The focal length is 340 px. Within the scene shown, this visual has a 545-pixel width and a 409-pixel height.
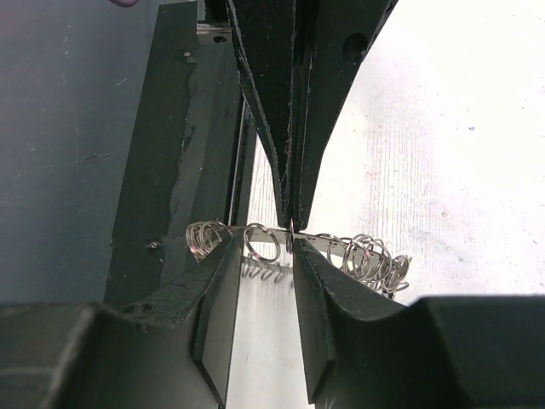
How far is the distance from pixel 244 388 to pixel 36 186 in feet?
1.16

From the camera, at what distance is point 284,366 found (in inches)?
12.18

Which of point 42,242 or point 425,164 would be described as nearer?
point 425,164

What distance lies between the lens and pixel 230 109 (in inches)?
15.46

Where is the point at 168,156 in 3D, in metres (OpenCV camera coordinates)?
(-0.120, -0.055, 0.393)

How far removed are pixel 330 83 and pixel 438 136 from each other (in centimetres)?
27.3

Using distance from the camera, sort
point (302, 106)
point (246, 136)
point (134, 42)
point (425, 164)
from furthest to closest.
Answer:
point (134, 42), point (246, 136), point (425, 164), point (302, 106)

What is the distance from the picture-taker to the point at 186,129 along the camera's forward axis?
398 millimetres

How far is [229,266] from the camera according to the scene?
120 millimetres

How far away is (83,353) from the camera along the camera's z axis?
0.106ft

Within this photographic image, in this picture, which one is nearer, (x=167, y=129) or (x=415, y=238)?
(x=415, y=238)

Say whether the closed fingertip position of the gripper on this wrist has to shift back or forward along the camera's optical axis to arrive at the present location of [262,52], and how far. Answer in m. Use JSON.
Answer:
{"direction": "back", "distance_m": 0.048}

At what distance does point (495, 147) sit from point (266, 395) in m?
0.32

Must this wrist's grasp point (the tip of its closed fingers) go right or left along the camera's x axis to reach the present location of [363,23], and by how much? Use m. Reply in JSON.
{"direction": "right", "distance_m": 0.030}

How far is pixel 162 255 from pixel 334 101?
299 mm

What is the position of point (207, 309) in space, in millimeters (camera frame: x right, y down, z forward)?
(-15, 25, 78)

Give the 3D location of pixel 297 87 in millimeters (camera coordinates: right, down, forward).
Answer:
(9, -39, 111)

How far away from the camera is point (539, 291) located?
0.28 meters

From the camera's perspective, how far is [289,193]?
137mm

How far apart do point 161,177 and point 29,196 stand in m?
0.18

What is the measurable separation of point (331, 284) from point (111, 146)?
39.8 centimetres

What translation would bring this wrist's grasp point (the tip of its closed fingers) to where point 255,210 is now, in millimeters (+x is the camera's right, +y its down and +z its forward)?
(-13, -11, 205)

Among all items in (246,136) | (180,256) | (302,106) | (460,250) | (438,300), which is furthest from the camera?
(246,136)

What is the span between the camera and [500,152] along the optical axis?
319 mm

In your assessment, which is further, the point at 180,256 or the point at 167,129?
the point at 167,129

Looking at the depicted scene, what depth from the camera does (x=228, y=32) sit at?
15.1 cm

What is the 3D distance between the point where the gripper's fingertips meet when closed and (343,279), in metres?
0.06
